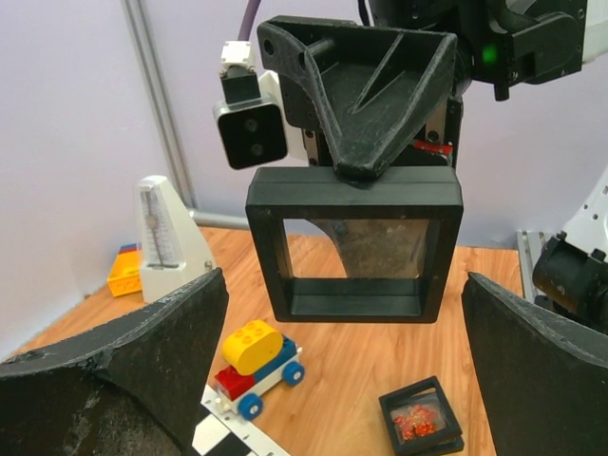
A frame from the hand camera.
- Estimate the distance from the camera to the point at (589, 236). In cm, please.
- 40.3 centimetres or so.
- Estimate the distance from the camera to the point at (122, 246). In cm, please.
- 84.7 centimetres or so.
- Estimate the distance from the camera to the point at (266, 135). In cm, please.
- 27.5 centimetres or so.
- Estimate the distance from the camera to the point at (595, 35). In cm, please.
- 27.9 centimetres or so.
